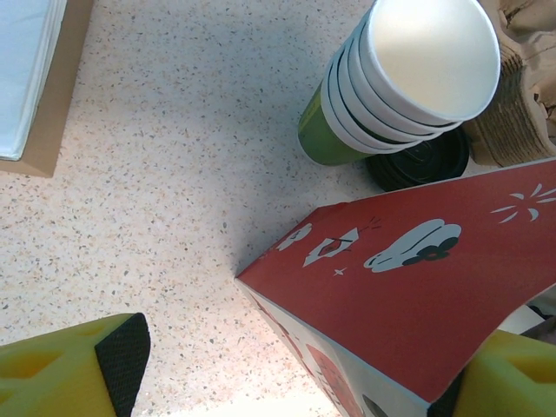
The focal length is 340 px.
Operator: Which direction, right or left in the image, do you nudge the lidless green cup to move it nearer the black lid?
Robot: right
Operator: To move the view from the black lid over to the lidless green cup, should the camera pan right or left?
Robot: left
